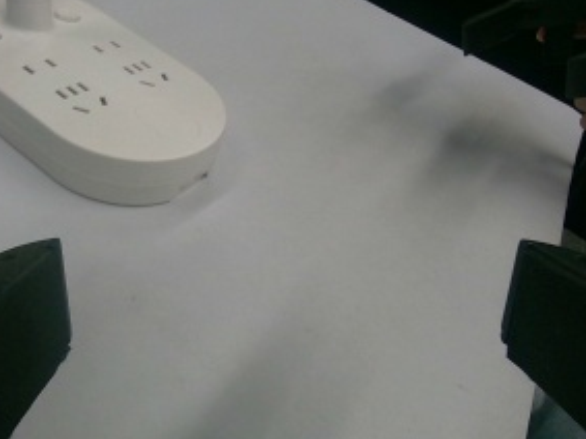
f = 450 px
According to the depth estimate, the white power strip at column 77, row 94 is 20.7 cm from the camera.
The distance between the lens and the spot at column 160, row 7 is 36.6 cm.
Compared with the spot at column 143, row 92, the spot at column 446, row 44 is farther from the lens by 30.8 cm.
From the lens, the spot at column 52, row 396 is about 14.4 cm away.
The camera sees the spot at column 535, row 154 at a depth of 41.3 cm.
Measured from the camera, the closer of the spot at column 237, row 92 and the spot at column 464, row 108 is the spot at column 237, row 92.
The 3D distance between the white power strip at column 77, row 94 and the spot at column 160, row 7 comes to 19.7 cm.
